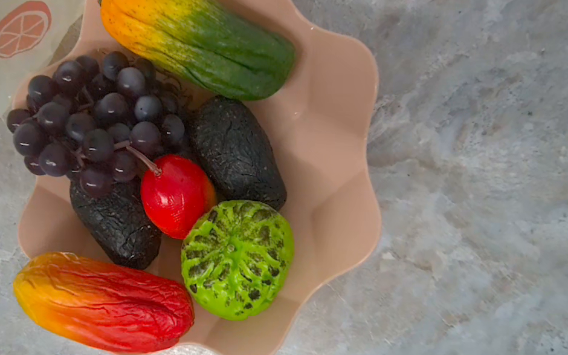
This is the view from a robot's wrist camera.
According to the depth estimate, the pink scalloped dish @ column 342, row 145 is 28.3 centimetres from the camera.
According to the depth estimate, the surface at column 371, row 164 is 32.1 centimetres from the camera.
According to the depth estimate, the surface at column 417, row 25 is 32.6 centimetres from the camera.
